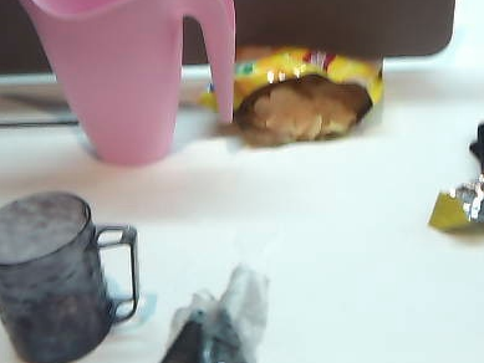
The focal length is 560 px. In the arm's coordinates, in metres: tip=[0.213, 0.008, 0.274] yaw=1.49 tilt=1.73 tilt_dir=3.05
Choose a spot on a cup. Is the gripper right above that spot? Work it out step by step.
Cup: pixel (45, 276)
Going straight down, the gripper lands: below the picture
Offset right in the picture ≈ -0.146 m
Offset up in the picture ≈ 0.215 m
Picture right, in the arm's axes = (cos(yaw), sin(yaw)) = (cos(1.49), sin(1.49)) = (0.081, 0.997)
Picture up, in the arm's axes = (-sin(yaw), cos(yaw)) = (-0.997, 0.081)
Move = offset right * picture right + offset up * picture up = -0.146 * (0.081, 0.997) + 0.215 * (-0.997, 0.081) = (-0.226, -0.128) m
Goal = tip + move = (0.213, 0.008) + (-0.226, -0.128) = (-0.013, -0.120) m
Length of the move = sqrt((-0.226)^2 + (-0.128)^2) = 0.260 m
Lined up (within 0.02 m)? 0.260 >= 0.02, so no
